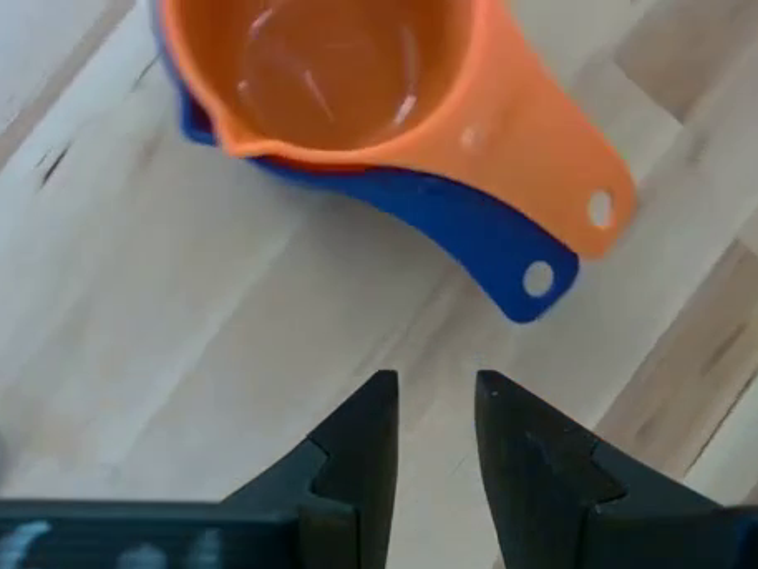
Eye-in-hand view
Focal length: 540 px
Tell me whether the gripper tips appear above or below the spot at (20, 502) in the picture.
Above
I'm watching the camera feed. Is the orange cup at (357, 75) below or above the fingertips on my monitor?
Above
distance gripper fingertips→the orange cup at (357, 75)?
Around 0.127 m
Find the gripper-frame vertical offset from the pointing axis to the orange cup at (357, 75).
Up 0.066 m
